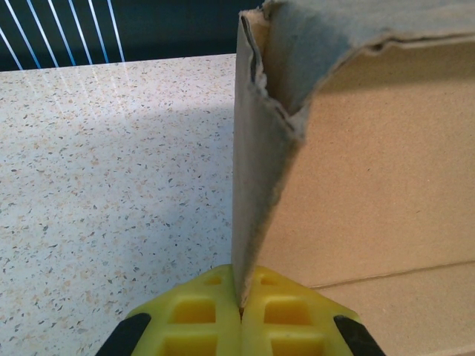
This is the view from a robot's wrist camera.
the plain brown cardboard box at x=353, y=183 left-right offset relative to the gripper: 5.3 cm right.
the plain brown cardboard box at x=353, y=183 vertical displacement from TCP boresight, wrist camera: 0.8 cm up.
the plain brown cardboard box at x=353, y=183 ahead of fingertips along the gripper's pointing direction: 5.5 cm.
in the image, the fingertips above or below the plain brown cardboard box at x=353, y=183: Below.
